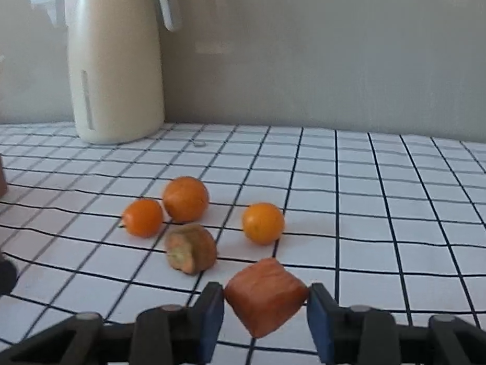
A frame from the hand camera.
Question: Before the grasp: does the stub @ 191,248 fit within a 20 mm grip aperture? (Y/N)
Answer: N.

Question: How far do you reckon the orange chunk @ 266,303 is from the stub @ 191,248?
Answer: roughly 139 mm

Question: Tell which is farther away: the stub @ 191,248 or the table @ 459,210.
Answer: Looks like the table.

